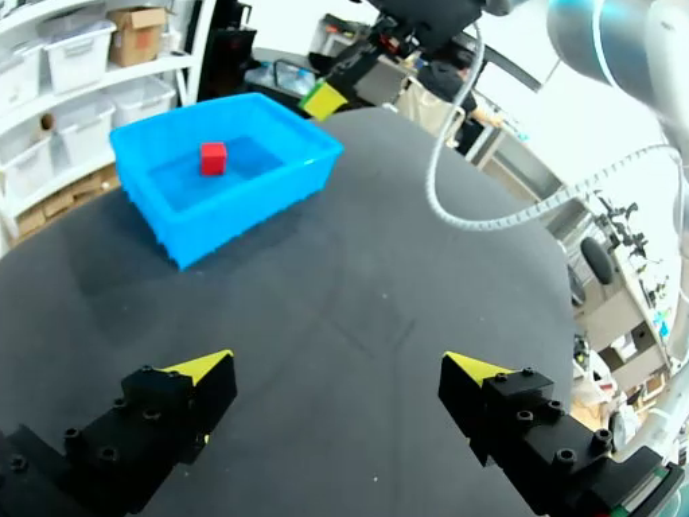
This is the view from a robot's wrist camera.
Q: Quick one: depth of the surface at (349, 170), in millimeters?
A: 436 millimeters
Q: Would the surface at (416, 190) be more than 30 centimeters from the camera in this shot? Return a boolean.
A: true
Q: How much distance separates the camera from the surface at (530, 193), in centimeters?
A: 227.1 centimeters
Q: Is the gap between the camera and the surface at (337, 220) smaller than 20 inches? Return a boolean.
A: true
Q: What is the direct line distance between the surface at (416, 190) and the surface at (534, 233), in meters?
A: 0.405 meters
